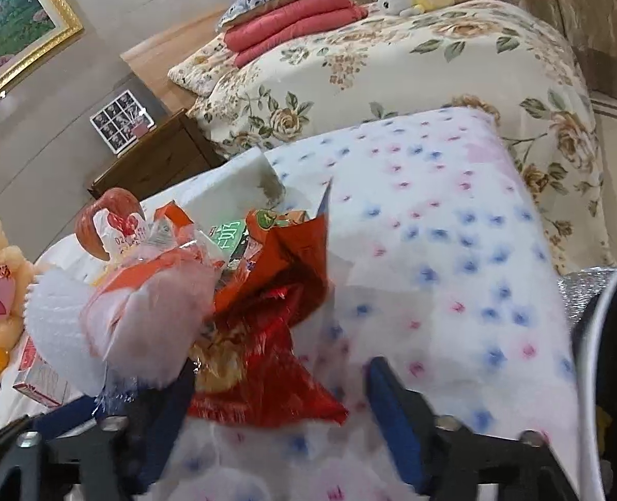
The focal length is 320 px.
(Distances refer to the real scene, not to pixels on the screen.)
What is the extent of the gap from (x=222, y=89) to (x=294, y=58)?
16.66 inches

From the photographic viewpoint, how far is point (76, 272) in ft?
1.315

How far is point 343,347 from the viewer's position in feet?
0.484

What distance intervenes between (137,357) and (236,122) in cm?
124.1

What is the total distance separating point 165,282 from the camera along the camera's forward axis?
86 mm

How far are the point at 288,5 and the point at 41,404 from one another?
1402mm

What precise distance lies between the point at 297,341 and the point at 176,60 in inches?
67.07

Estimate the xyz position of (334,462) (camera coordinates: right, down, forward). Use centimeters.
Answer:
(1.2, 8.6, 10.9)

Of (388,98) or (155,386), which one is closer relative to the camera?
(155,386)

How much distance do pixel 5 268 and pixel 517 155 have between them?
1.003 m

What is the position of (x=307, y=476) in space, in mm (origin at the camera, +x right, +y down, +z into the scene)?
(2, 93, 107)

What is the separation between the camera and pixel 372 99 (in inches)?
30.21

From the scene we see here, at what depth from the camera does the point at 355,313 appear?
0.158 meters

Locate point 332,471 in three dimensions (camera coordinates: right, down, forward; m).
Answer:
(0.012, 0.088, 0.106)

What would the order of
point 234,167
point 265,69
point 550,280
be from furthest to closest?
point 265,69, point 234,167, point 550,280

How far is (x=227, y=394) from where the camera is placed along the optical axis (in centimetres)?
11.4

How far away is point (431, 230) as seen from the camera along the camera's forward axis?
0.574 feet

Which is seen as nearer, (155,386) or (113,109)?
(155,386)

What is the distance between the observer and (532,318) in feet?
0.373

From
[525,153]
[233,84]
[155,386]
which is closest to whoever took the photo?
[155,386]

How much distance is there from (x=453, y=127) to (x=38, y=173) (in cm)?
166.8

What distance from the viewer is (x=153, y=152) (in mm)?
1177

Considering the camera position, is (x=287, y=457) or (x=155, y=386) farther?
(x=287, y=457)
